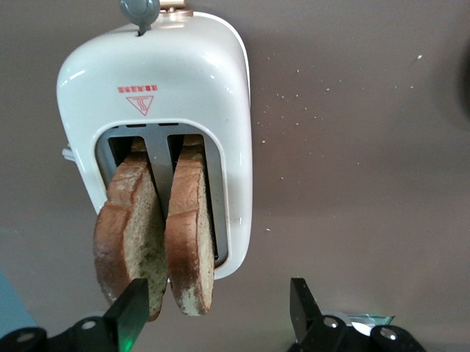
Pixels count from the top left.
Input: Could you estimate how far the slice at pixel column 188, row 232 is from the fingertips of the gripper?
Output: About 3.6 centimeters straight-line.
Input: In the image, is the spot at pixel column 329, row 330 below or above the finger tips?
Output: The spot at pixel column 329, row 330 appears below the finger tips in the image.
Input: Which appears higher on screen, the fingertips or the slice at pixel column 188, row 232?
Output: In the shot, the slice at pixel column 188, row 232 appears higher than the fingertips.
